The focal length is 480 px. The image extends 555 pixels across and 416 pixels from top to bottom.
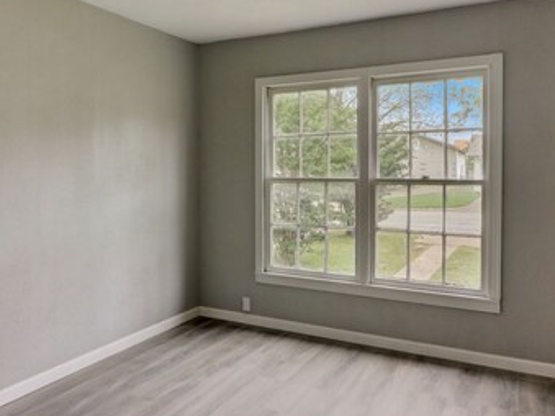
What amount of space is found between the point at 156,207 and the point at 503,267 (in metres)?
2.76

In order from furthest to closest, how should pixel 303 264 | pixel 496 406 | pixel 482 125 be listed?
pixel 303 264 → pixel 482 125 → pixel 496 406

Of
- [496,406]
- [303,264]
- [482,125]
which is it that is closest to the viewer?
[496,406]

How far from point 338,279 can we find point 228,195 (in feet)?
4.16

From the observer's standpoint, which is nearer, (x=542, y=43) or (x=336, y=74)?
(x=542, y=43)

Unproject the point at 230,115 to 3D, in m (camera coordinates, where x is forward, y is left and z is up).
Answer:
(4.38, 0.45, 0.87)

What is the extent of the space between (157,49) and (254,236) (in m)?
1.85

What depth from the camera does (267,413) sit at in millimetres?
2842

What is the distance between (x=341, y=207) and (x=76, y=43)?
7.94ft

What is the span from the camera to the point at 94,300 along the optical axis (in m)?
3.51

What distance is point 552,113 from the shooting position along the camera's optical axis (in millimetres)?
3247

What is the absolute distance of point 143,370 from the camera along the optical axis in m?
3.39

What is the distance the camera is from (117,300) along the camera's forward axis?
12.2 ft

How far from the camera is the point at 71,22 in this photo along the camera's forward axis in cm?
321

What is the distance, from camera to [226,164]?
445cm

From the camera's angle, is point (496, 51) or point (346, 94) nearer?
point (496, 51)

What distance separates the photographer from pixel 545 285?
3329 mm

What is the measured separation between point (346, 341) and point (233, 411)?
140cm

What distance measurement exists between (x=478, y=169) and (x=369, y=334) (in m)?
1.54

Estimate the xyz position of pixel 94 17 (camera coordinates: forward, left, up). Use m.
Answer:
(3.38, 1.35, 1.41)

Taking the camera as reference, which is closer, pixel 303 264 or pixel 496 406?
pixel 496 406

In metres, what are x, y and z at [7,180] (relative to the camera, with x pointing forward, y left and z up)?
(2.85, 1.66, 0.17)

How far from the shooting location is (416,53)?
3605mm
